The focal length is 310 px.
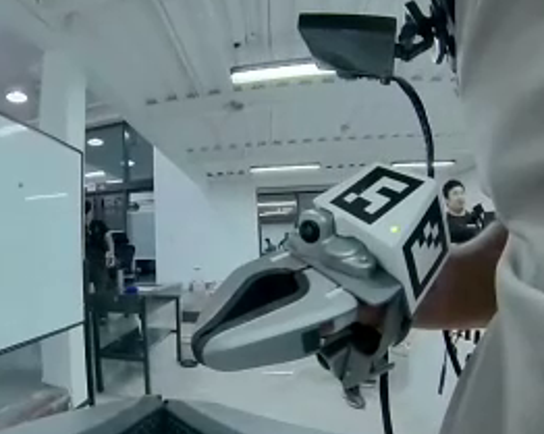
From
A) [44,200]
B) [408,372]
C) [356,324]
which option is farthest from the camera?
[408,372]

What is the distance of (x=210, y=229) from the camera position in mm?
4807

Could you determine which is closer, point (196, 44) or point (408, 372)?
point (196, 44)

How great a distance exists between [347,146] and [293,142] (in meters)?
0.835

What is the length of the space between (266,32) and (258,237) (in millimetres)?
3055

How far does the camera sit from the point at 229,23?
7.592 feet

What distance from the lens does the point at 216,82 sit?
3153mm

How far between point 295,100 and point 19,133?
3068mm

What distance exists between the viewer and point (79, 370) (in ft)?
5.299

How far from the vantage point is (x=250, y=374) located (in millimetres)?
2764

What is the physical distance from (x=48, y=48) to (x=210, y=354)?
2.472 meters

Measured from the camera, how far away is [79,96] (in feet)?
6.136

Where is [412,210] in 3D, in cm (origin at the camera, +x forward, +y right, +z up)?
(19.9, 8.6, 0.5)

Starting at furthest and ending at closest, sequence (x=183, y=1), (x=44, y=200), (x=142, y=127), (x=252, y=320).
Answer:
(x=142, y=127) > (x=183, y=1) > (x=44, y=200) > (x=252, y=320)

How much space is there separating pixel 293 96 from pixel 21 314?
331.2 centimetres

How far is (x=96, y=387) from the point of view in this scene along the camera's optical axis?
203.6 centimetres

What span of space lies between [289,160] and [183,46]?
2662 mm

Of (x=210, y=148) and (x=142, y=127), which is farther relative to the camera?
(x=210, y=148)

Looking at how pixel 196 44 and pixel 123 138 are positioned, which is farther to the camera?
pixel 123 138

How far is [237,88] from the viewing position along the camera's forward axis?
3.397 meters

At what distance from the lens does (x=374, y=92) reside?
3672 millimetres

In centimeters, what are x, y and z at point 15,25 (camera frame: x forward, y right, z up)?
(138.3, -146.8, 128.7)

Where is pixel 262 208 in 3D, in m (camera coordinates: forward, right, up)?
(5.028, -0.139, 0.132)
